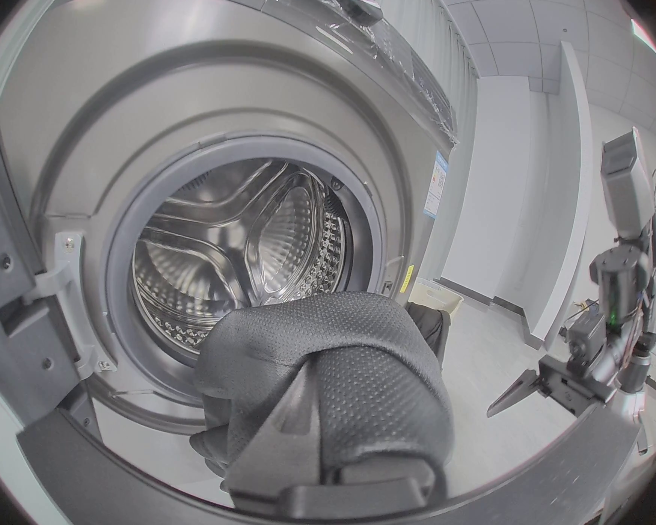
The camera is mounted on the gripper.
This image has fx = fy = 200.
The distance from the camera to the point at (393, 138) is 21.1 centimeters.
The depth at the point at (486, 160) is 172.0 centimeters.
The depth of the point at (359, 97) is 16.2 centimeters.
The point at (356, 334) has a depth from the camera of 7.2 centimeters.
